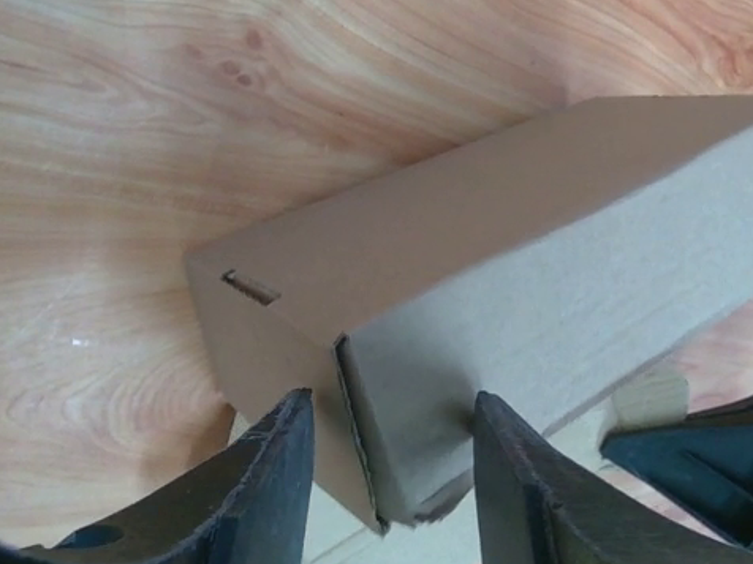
Is the brown cardboard box located at 510,272 on the left or right of the gripper as seen in the photo? Use a full sentence.
Aligning the TCP with the brown cardboard box located at 510,272 requires a shift to the right.
how much further does the gripper need to advance to be level with the brown cardboard box located at 510,272
I need it in centimetres. Use a full sentence.
To be level with the brown cardboard box located at 510,272, the gripper must still advance 2.2cm.
